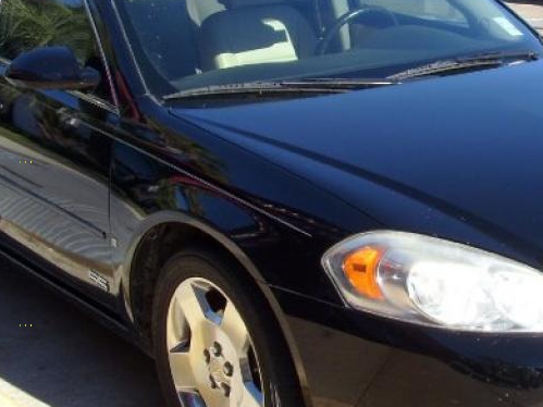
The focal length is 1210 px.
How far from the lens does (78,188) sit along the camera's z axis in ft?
13.6

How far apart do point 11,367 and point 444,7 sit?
7.13 feet

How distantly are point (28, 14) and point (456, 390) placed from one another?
2.51 meters

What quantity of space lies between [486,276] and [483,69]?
1427 millimetres

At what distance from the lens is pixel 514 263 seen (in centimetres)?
297

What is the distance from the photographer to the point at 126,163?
152 inches

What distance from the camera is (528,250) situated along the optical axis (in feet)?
9.86

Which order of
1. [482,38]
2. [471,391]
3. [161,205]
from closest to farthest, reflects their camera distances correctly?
[471,391] < [161,205] < [482,38]

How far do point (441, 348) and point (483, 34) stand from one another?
1966mm

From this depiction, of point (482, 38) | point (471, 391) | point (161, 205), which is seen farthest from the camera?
point (482, 38)

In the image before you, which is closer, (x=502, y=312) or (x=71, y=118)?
(x=502, y=312)

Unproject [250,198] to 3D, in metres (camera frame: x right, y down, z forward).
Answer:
(-0.06, -0.01, 3.34)

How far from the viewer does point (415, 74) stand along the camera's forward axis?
4.11 meters

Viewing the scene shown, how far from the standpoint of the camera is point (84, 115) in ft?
13.5

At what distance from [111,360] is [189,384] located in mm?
1072

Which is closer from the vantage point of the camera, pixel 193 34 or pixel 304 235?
pixel 304 235

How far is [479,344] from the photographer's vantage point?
290 cm

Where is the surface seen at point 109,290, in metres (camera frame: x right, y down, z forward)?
(-0.54, 0.29, 4.09)

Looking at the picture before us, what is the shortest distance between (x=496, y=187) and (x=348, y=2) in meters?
1.49

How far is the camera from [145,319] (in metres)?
3.97

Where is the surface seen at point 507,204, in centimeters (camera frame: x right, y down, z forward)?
(62, 0, 317)

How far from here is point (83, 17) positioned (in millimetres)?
4239
